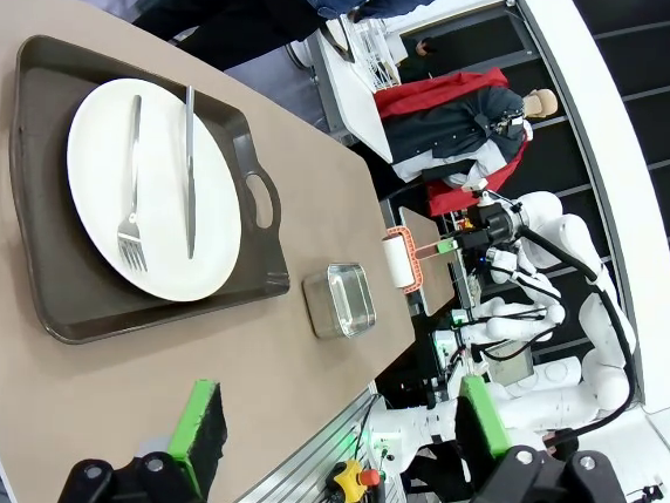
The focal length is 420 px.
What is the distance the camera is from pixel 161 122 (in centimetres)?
46.2

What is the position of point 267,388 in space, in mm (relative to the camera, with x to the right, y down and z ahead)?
(-88, 177, 528)

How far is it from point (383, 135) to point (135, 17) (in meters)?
1.275

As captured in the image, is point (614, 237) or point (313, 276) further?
point (614, 237)

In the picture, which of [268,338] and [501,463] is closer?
[501,463]

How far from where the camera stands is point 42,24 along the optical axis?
32.3cm

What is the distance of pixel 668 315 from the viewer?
3.548m

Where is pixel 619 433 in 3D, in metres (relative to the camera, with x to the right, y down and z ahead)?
(2.965, 1.852, 3.442)

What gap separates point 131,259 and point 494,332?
180.1 cm

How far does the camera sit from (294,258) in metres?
0.704

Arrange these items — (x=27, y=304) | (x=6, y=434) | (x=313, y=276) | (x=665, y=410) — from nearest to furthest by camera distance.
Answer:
1. (x=6, y=434)
2. (x=27, y=304)
3. (x=313, y=276)
4. (x=665, y=410)

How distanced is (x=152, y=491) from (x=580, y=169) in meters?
5.099

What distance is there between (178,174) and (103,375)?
0.254 metres

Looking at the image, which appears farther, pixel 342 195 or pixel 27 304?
pixel 342 195

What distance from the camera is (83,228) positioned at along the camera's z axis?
337 mm

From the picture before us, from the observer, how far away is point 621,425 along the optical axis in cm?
356.4

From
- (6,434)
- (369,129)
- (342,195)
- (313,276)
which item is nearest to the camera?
(6,434)

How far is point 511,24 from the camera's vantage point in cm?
437.5

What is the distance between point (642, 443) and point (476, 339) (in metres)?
2.836

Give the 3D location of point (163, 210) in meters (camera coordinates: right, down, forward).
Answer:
(-0.185, -0.046, 0.435)

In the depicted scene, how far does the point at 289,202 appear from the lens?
29.40 inches

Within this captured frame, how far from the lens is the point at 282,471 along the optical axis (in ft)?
2.359

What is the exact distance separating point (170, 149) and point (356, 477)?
0.758m
